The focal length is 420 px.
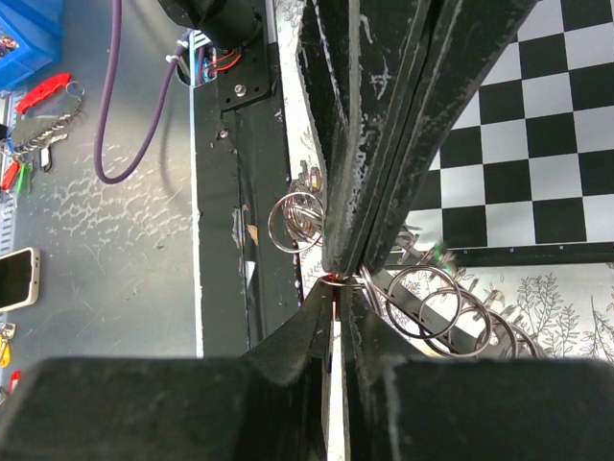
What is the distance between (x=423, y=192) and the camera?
357 mm

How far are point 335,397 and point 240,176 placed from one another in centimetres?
38.9

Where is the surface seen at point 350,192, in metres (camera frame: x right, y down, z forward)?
(0.011, -0.009, 0.102)

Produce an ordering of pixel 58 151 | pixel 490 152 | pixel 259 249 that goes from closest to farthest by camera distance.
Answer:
pixel 490 152
pixel 259 249
pixel 58 151

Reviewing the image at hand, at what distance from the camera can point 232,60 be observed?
0.508 m

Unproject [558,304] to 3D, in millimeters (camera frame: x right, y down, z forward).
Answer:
(198, 59, 310)

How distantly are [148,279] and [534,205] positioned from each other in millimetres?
422

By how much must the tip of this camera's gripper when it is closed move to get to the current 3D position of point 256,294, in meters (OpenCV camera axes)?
(-0.063, 0.046, 0.287)

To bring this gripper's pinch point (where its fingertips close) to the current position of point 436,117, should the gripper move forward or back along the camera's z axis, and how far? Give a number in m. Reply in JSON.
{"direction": "back", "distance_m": 0.056}

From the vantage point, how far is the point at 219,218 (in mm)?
476

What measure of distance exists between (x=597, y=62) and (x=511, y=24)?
311 mm

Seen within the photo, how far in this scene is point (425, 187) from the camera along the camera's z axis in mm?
357

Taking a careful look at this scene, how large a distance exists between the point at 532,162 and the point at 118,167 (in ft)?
1.642

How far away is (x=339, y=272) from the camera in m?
0.113

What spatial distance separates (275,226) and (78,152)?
14.07 inches

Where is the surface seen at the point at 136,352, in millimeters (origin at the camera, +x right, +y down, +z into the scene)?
(-195, 141, 491)

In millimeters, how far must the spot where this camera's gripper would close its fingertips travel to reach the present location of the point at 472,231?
223

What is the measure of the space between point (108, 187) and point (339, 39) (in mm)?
533

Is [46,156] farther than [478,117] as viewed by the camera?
Yes

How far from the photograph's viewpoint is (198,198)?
19.54 inches

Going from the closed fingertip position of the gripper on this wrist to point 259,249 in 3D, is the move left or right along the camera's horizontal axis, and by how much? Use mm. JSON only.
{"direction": "left", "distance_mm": 61}

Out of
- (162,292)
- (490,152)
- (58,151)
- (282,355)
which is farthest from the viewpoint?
(58,151)

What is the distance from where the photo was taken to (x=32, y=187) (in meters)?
0.650

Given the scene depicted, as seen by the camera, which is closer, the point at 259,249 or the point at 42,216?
the point at 259,249

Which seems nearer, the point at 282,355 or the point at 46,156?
the point at 282,355

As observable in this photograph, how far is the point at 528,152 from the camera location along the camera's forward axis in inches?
12.76

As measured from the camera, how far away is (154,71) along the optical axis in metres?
0.580
